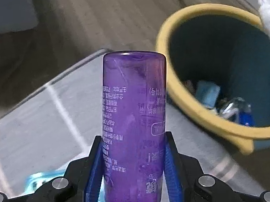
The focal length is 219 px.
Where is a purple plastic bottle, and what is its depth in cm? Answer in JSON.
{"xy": [133, 133], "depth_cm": 9.7}
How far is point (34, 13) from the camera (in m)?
0.47
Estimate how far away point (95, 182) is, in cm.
8.4
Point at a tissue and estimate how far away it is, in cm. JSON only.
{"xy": [266, 4], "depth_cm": 19.3}
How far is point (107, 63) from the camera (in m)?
0.10
